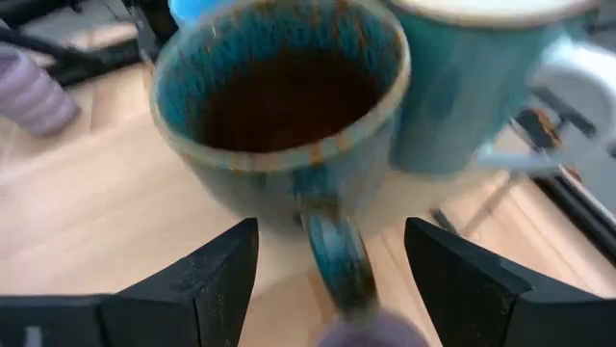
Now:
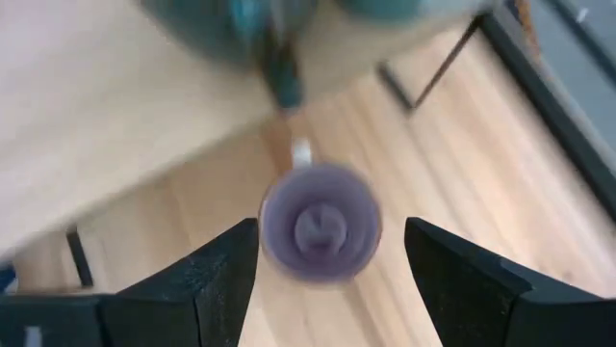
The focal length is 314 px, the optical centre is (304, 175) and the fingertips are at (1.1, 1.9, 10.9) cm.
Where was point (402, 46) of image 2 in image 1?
[451, 192]
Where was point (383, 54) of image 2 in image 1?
[435, 200]
